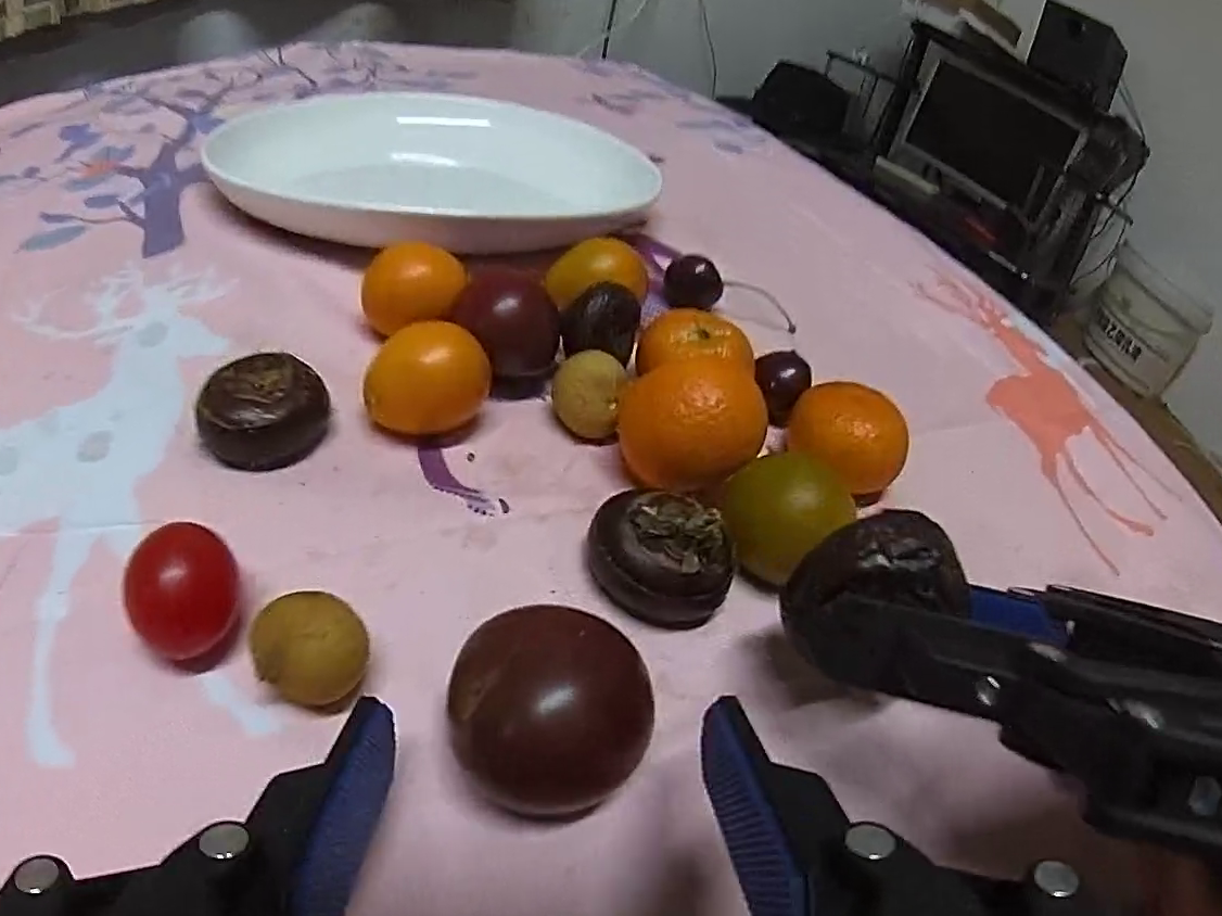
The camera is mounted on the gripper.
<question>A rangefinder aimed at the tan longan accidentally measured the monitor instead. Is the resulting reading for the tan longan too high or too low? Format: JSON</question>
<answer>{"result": "too high"}</answer>
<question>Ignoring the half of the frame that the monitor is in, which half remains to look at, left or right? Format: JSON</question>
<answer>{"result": "left"}</answer>
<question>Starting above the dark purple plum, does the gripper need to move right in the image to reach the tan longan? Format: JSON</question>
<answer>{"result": "no"}</answer>
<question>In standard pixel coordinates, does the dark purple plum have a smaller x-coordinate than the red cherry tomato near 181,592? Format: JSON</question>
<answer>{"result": "no"}</answer>
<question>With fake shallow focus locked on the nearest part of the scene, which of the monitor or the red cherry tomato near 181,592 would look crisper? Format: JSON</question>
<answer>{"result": "the red cherry tomato"}</answer>
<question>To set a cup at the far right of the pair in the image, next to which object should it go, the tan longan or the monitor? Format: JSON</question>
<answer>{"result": "the monitor"}</answer>
